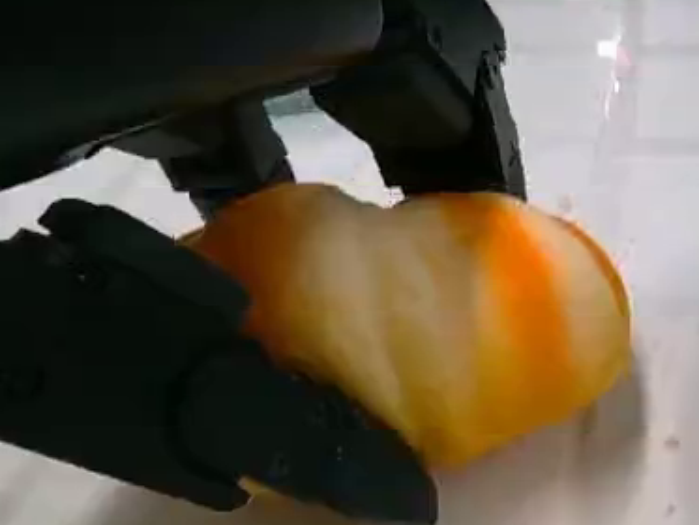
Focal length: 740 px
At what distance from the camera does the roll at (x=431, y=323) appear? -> ~0.119 metres
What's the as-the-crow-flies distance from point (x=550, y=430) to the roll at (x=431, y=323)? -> ~0.054 metres
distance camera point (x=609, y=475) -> ~0.144 metres
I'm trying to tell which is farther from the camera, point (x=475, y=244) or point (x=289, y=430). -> point (x=475, y=244)
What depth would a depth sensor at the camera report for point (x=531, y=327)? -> ~0.127 metres
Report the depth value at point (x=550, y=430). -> ~0.156 metres
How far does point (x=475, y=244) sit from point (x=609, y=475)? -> ~0.057 metres
